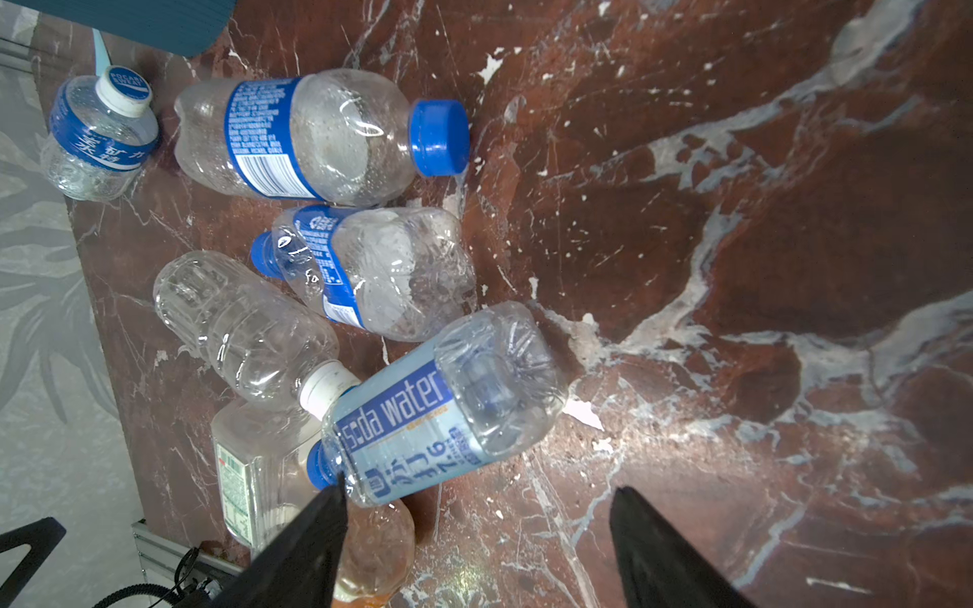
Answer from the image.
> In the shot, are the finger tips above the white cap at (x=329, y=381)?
no
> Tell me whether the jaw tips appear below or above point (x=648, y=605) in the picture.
above
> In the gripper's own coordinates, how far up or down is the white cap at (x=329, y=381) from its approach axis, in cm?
down: 3.8 centimeters
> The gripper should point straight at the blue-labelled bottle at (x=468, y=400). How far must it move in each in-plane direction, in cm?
left: 0.1 centimeters, up: 0.3 centimeters
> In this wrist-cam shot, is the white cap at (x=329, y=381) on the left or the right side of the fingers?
left
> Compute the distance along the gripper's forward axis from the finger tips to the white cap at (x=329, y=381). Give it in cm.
9.8 centimeters
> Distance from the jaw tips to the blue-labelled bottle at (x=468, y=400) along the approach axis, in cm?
3.6 centimeters
